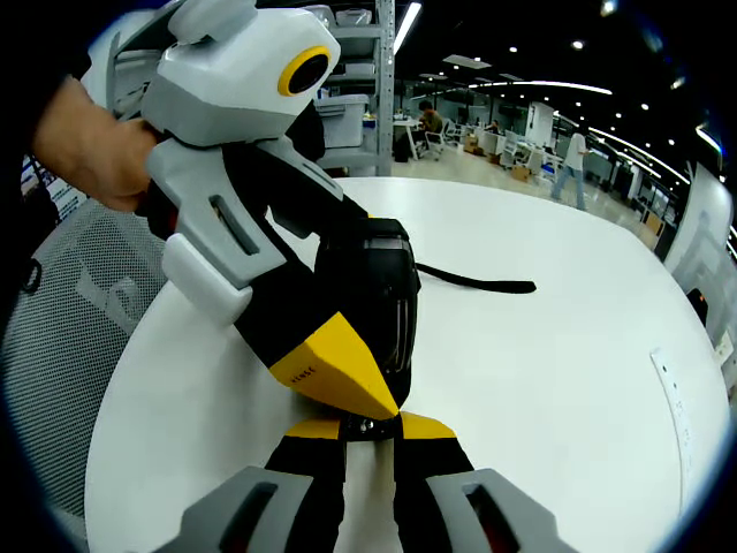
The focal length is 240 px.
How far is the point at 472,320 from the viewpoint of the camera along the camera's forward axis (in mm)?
188

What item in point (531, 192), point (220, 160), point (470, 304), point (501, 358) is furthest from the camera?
point (531, 192)

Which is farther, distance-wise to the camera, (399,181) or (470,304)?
(399,181)

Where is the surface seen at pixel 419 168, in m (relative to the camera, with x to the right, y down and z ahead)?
(0.732, -1.927, 3.347)

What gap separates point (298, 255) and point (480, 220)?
261mm

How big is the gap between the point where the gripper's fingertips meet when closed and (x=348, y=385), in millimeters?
57

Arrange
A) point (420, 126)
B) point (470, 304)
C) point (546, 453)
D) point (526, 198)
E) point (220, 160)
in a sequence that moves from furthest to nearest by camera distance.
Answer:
point (420, 126), point (526, 198), point (470, 304), point (546, 453), point (220, 160)

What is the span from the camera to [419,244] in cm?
26.9

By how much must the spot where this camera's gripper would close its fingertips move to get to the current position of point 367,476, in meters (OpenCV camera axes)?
(-0.006, 0.037, -0.020)

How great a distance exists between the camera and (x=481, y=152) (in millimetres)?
4014

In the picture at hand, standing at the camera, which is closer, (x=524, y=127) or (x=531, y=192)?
(x=531, y=192)

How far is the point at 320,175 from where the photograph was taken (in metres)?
0.147

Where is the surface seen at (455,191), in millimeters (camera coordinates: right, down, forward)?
(159, -195, 417)

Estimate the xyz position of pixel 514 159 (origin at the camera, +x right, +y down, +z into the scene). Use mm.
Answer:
(2567, -2434, 3364)

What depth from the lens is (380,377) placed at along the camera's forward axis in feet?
0.292

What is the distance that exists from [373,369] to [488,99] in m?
6.396

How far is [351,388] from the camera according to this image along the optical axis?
0.263 ft

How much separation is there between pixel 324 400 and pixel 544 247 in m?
0.352

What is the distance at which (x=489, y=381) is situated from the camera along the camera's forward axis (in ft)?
0.482

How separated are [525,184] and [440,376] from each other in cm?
438.1

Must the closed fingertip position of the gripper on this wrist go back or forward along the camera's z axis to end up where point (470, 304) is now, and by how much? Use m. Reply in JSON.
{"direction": "forward", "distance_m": 0.076}

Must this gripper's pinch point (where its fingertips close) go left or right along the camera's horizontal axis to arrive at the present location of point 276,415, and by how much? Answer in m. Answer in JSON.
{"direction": "left", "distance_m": 0.063}

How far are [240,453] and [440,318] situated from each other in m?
0.175

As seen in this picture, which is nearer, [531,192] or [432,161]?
[531,192]

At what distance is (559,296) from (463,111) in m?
6.067

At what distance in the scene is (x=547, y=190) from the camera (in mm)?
3089

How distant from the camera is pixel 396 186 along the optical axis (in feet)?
1.406
